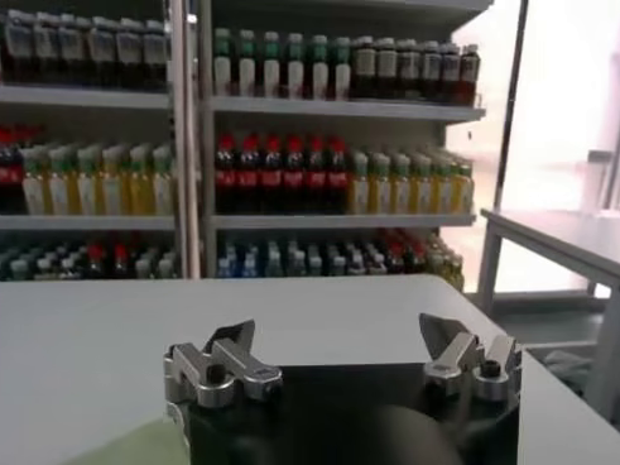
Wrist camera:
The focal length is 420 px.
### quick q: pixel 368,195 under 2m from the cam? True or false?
True

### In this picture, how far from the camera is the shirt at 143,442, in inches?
12.0in

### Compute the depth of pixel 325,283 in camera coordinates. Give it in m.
0.640m

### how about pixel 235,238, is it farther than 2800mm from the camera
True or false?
False

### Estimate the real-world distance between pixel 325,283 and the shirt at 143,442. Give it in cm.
37.3cm

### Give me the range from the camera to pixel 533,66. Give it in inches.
75.1in

